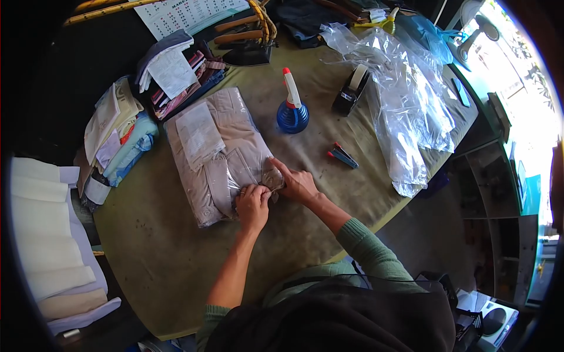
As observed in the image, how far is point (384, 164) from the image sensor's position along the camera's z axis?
1.556ft

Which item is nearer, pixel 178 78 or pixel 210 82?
pixel 178 78

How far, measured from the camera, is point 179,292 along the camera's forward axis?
427 millimetres

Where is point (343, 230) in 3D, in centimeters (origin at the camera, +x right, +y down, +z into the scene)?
(11.6, 9.2, 36.3)

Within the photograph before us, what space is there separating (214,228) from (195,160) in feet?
0.644

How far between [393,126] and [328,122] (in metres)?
0.207

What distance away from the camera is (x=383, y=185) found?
0.471 m

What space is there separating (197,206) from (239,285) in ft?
0.708

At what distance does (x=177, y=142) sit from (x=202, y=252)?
0.317 meters

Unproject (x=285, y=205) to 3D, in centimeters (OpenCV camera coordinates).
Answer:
(-0.7, 4.9, 47.9)

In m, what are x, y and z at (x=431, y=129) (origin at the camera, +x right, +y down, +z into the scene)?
(0.478, -0.193, 0.442)

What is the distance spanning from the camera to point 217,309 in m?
0.252

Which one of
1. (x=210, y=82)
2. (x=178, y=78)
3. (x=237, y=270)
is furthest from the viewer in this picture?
(x=210, y=82)

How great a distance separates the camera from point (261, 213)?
39.5 centimetres

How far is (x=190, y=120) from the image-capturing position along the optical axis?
1.375ft

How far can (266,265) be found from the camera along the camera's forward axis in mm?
446

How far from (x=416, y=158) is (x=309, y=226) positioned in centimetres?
39.2

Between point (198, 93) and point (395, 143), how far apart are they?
658 mm

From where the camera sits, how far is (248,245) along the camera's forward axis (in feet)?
1.173

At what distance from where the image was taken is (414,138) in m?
0.461

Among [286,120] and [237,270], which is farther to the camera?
[286,120]

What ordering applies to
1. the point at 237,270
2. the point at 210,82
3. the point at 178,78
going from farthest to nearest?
the point at 210,82, the point at 178,78, the point at 237,270
